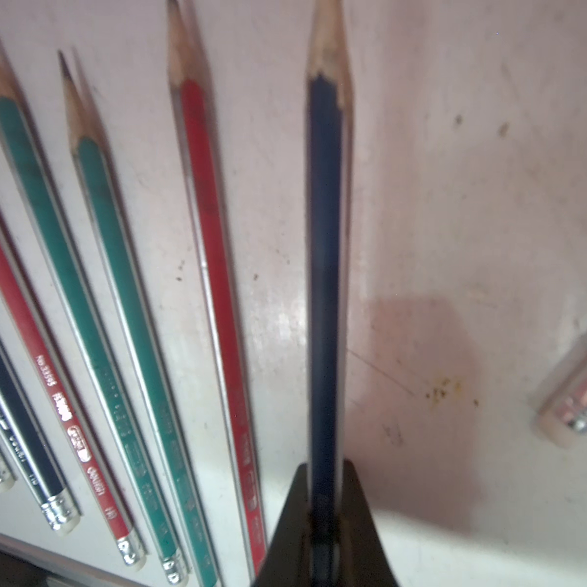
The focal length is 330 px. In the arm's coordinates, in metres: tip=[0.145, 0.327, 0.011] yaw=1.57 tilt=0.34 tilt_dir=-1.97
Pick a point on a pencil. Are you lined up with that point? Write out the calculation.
Pencil: at (186, 68)
Going straight down, the gripper lands at: (334, 474)
Error right in the picture ≈ -0.034 m
Error up in the picture ≈ 0.098 m
Picture right, in the arm's axes = (cos(yaw), sin(yaw)) = (cos(1.57), sin(1.57)) = (0.001, 1.000)
Picture up, in the arm's axes = (-sin(yaw), cos(yaw)) = (-1.000, 0.001)
Move = error right * picture right + error up * picture up = -0.034 * (0.001, 1.000) + 0.098 * (-1.000, 0.001) = (-0.098, -0.034) m
New position = tip + move = (0.145, 0.327) + (-0.098, -0.034) = (0.047, 0.293) m
Distance to move = sqrt((-0.098)^2 + (-0.034)^2) = 0.104 m
Lined up (within 0.02 m)? 0.104 >= 0.02, so no
